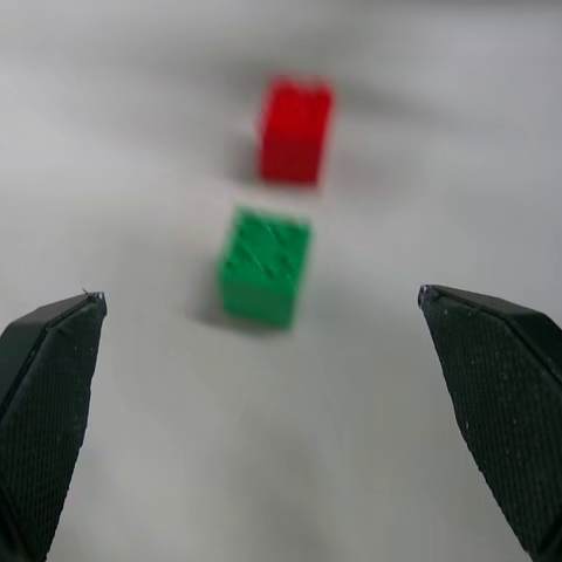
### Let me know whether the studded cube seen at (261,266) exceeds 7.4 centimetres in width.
No.

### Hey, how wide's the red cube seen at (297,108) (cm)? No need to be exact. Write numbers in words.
Three centimetres.

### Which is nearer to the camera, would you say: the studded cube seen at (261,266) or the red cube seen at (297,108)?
The studded cube.

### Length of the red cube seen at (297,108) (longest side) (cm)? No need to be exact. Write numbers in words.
Five centimetres.

